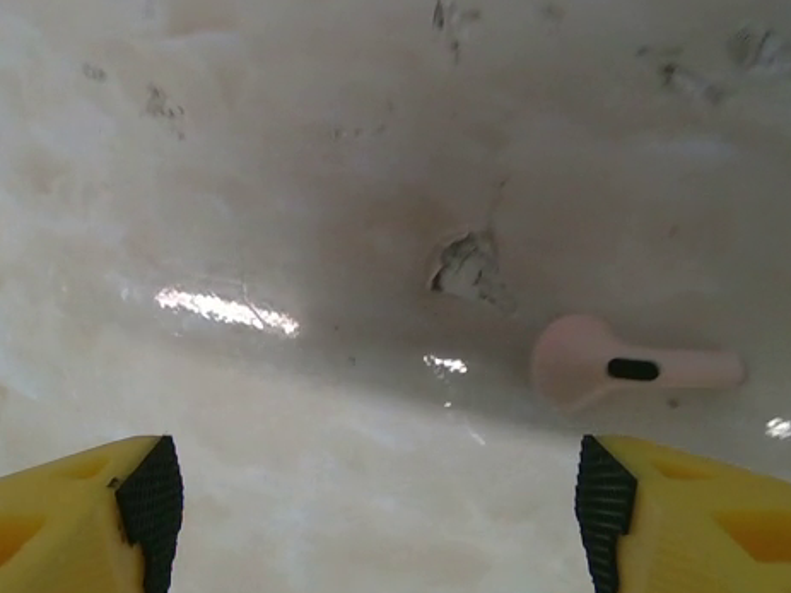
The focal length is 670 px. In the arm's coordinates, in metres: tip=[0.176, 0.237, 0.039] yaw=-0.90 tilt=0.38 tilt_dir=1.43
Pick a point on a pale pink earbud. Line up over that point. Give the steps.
Pale pink earbud: pixel (578, 358)
Going straight down, the gripper lands at: (424, 380)
Gap right in the picture ≈ 0.027 m
Gap up in the picture ≈ 0.007 m
Picture right, in the arm's axes = (cos(yaw), sin(yaw)) = (cos(-0.90), sin(-0.90)) = (0.622, -0.783)
Picture up, in the arm's axes = (-sin(yaw), cos(yaw)) = (0.783, 0.622)
Move = gap right × picture right + gap up × picture up = 0.027 × (0.622, -0.783) + 0.007 × (0.783, 0.622) = (0.022, -0.017) m
Goal = tip + move = (0.176, 0.237) + (0.022, -0.017) = (0.198, 0.220) m
Distance to move = √(0.022² + (-0.017)²) = 0.028 m
Lined up to begin with (within 0.02 m)? 0.028 ≥ 0.02, so no
